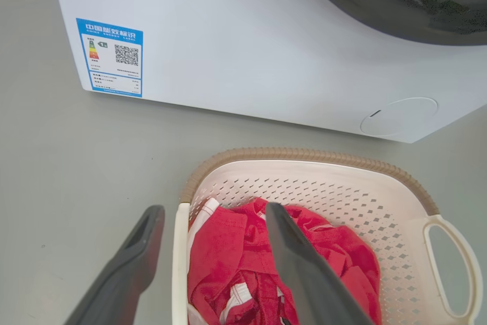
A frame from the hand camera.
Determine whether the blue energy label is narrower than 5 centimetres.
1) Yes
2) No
2) No
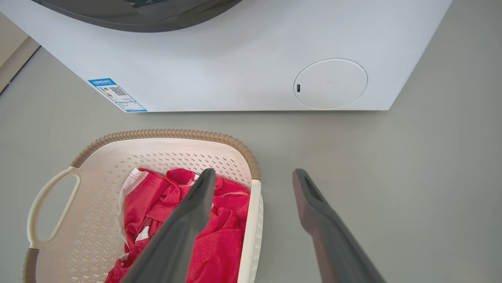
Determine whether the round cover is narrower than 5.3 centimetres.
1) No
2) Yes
1) No
